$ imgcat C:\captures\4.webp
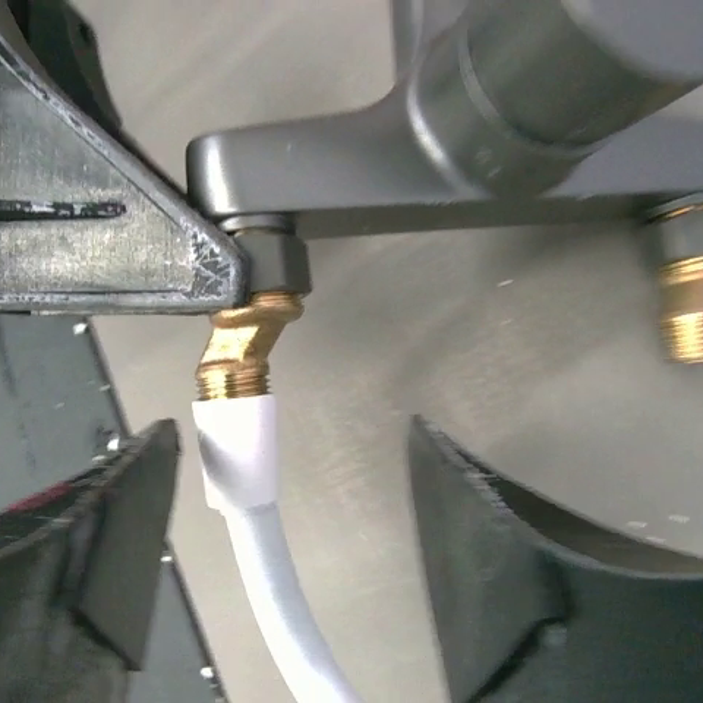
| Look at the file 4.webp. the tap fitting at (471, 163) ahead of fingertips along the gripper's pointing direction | 4.4 cm. |
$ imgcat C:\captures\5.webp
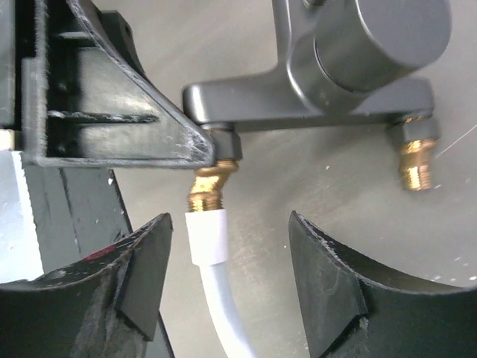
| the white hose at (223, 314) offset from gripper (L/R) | Left: 0.4 cm. |
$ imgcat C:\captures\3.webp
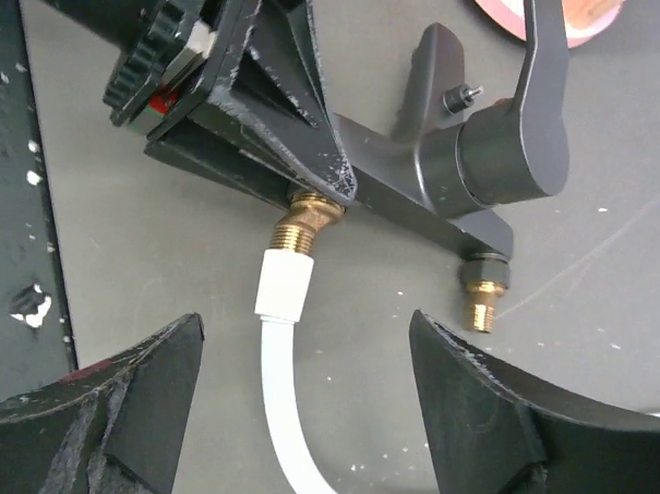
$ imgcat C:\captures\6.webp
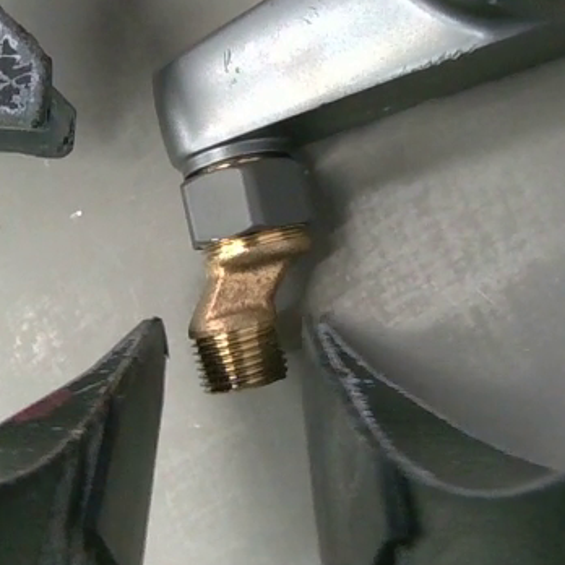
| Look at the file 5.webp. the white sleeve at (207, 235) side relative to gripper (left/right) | Left. |
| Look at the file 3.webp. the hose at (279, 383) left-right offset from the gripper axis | Left: 1.2 cm. |
